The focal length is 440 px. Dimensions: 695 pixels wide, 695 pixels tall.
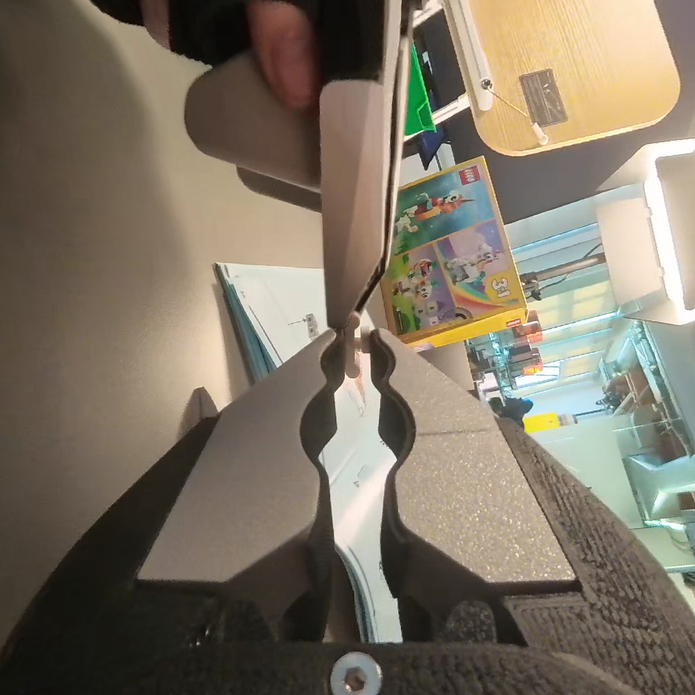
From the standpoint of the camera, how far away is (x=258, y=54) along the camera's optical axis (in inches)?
4.78

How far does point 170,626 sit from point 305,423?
4.5 centimetres

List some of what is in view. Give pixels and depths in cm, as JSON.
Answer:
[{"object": "yellow set box", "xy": [452, 255], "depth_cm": 48.1}]

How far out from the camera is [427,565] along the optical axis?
2.61 inches

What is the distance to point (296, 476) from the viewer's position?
0.265 feet

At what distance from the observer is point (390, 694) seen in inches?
1.84

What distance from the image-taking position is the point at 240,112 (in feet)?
0.42

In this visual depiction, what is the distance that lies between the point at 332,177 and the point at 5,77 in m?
0.10

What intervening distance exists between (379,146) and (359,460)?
207mm

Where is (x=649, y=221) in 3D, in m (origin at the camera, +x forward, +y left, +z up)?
(0.744, -0.506, 0.210)

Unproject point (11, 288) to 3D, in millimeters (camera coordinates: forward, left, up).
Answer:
(116, 85, 15)

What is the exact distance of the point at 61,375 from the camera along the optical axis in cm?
12.1

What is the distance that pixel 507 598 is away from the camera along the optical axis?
60 mm

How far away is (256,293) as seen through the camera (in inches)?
8.78

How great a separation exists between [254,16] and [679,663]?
150 millimetres
